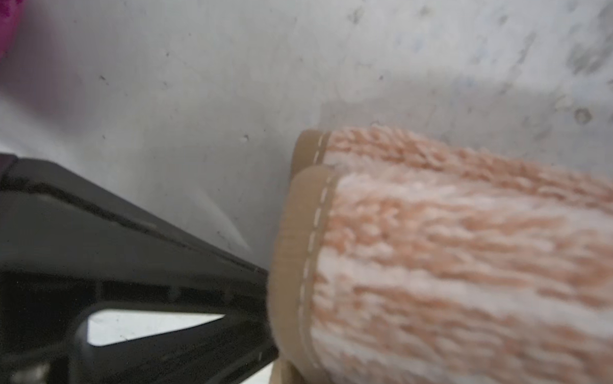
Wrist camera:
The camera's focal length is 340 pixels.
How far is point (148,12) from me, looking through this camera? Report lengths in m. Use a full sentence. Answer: The z-distance from the camera to point (148,12) is 0.111 m.
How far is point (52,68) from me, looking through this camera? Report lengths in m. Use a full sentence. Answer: The z-distance from the camera to point (52,68) is 0.125 m.
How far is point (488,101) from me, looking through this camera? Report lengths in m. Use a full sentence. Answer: The z-distance from the camera to point (488,101) is 0.088 m.
